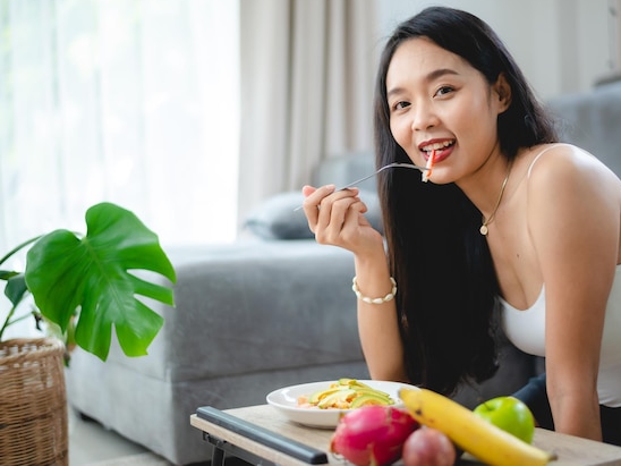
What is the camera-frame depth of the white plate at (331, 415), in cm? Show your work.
Opposite edges: (268, 404), (400, 400)
Real size across the view ~ 16.8 cm
Size in the image = sqrt((400 - 268)**2 + (404 - 400)**2) = 132 px
Focal length ~ 810 px
Depth = focal length * real size / size in the image = 810 * 16.8 / 132 = 103.1 cm
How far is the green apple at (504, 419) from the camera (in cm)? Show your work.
Opposite edges: (474, 409), (532, 441)
Real size across the view ~ 6.9 cm
Size in the image = sqrt((532 - 474)**2 + (441 - 409)**2) = 66 px
Depth = focal length * real size / size in the image = 810 * 6.9 / 66 = 84.7 cm
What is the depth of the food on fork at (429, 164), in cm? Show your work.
Opposite edges: (434, 149), (424, 182)
Real size across the view ~ 5.4 cm
Size in the image = sqrt((434 - 424)**2 + (182 - 149)**2) = 34 px
Depth = focal length * real size / size in the image = 810 * 5.4 / 34 = 128.6 cm
